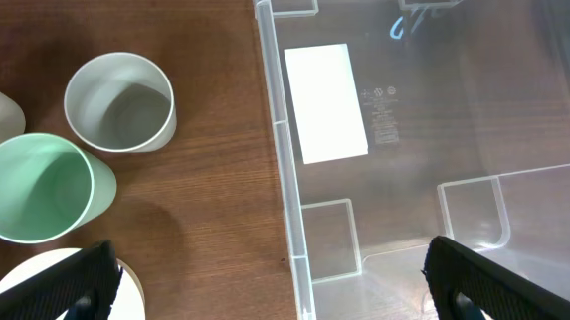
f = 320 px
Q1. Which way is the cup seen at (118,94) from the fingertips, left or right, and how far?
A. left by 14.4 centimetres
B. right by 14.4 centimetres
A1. A

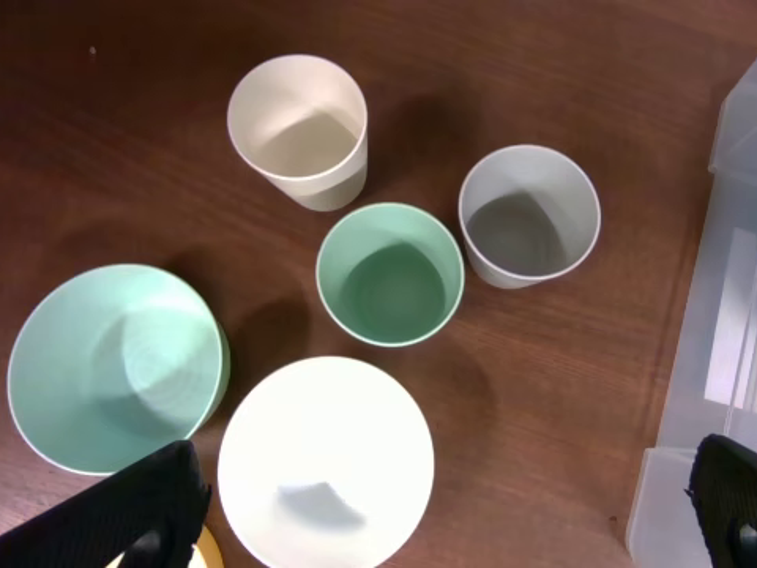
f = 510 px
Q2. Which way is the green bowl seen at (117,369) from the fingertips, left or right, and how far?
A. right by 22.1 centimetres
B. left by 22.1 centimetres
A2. B

